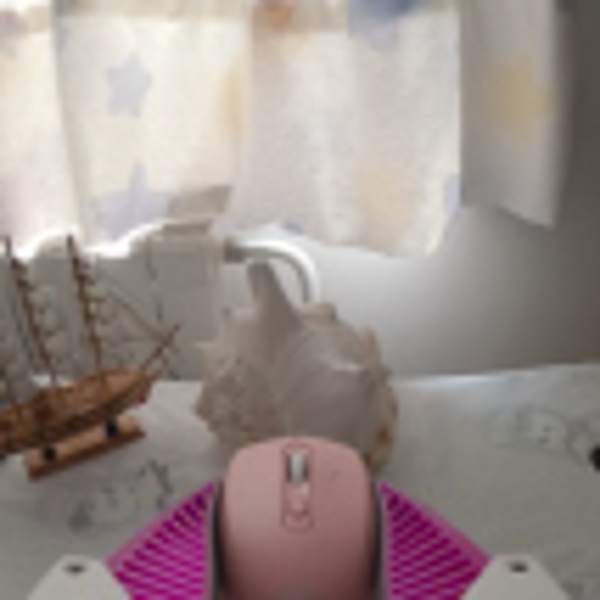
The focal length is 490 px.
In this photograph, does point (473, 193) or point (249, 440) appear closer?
point (249, 440)

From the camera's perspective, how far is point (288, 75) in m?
0.529

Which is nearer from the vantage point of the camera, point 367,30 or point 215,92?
point 367,30

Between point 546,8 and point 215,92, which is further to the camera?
point 215,92

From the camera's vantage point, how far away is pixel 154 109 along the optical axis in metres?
0.610

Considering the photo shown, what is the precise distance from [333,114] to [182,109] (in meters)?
0.219

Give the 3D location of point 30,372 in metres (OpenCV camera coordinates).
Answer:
(-0.232, 0.062, 0.375)

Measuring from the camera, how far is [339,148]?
57.4 centimetres

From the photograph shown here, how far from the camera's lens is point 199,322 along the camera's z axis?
70.2 cm

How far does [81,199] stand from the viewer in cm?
58.9

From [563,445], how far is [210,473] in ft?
1.168

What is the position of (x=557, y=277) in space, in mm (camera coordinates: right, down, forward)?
(435, -38, 748)

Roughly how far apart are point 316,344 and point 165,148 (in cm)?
41.3

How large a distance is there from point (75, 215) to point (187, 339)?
24.2 centimetres

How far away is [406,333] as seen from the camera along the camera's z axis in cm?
82.1

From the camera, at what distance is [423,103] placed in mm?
497

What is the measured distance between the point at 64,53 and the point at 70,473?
0.487 m

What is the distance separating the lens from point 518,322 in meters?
0.795

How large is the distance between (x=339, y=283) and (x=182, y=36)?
443mm

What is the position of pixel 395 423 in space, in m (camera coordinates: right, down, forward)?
(0.098, 0.126, 0.487)

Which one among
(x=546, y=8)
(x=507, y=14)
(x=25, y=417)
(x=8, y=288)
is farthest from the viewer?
(x=8, y=288)

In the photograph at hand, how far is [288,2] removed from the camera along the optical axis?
48.5 centimetres

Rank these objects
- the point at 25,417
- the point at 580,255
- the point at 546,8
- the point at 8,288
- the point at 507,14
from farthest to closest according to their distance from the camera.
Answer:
the point at 580,255
the point at 8,288
the point at 507,14
the point at 546,8
the point at 25,417
